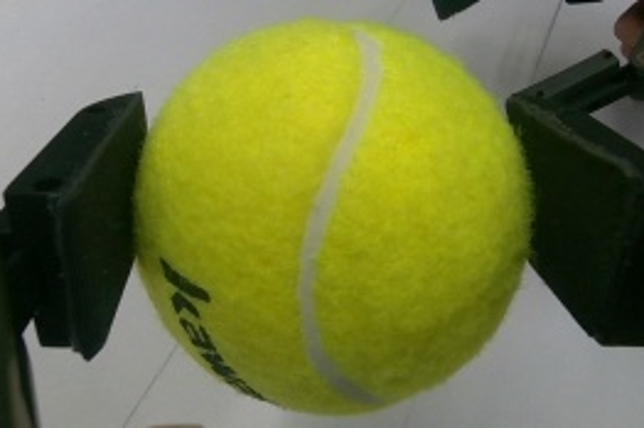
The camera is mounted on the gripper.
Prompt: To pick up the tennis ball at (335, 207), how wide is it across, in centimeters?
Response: 6.4 centimeters

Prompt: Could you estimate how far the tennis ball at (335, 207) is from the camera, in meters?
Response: 0.071 meters

